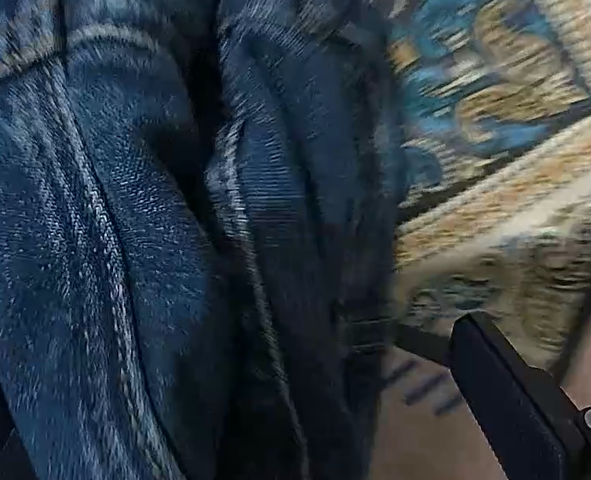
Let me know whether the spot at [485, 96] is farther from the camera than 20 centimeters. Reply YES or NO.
NO.
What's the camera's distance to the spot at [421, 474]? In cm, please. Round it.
That's 13 centimeters.
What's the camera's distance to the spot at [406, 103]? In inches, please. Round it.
Roughly 5 inches.
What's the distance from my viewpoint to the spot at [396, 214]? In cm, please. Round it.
Roughly 14 centimeters from the viewpoint.
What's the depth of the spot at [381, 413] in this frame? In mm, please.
Roughly 136 millimeters from the viewpoint.
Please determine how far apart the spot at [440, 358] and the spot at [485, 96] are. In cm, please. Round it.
They're about 8 centimeters apart.
